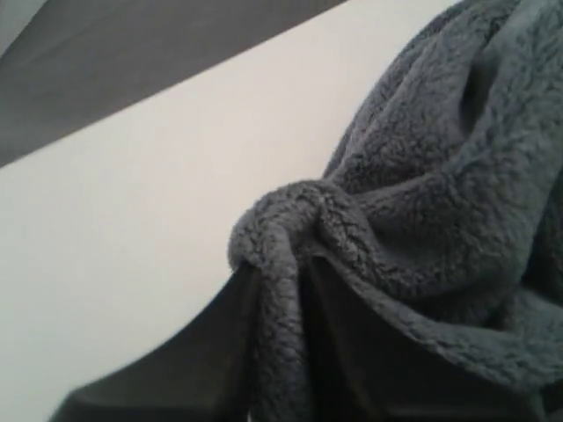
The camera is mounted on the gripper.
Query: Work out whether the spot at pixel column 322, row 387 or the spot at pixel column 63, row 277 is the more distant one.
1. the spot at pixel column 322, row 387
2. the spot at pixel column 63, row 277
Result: 2
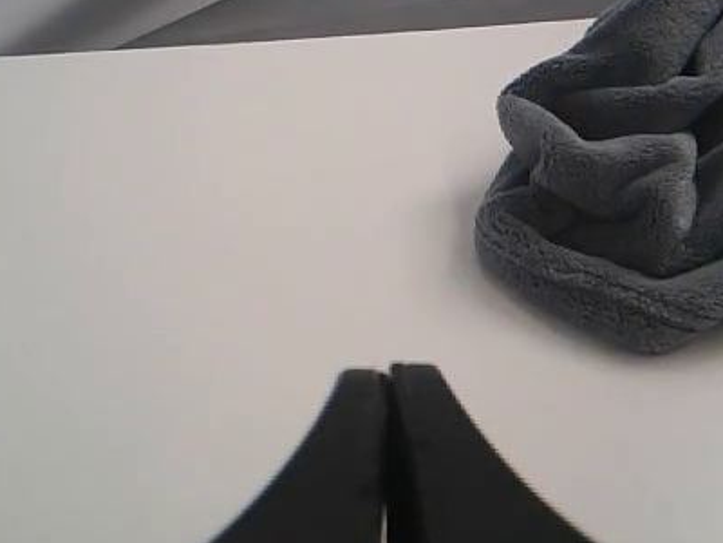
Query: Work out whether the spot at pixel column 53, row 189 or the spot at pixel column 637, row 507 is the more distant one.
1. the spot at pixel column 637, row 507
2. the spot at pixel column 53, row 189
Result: 2
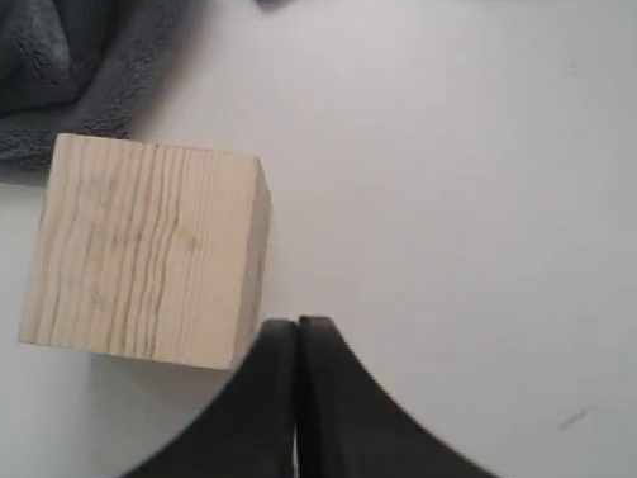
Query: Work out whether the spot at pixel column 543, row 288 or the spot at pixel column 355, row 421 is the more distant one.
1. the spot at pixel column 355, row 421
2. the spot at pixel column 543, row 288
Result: 2
